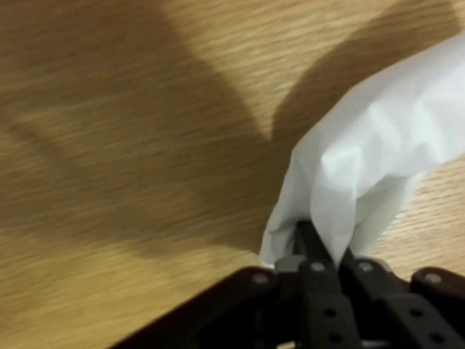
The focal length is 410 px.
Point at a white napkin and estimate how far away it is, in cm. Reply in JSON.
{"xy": [436, 103], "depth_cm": 12.7}
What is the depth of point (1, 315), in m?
0.179
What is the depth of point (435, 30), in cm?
15.0
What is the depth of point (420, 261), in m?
0.185
